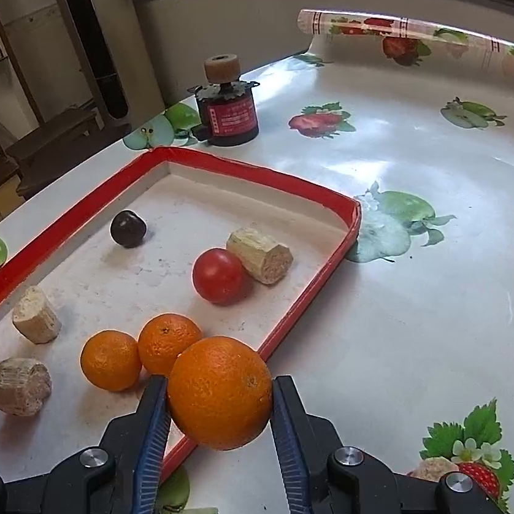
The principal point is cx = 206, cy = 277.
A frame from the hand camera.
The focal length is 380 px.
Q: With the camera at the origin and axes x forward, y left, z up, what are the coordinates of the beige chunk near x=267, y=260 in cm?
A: (22.3, -3.0, 1.7)
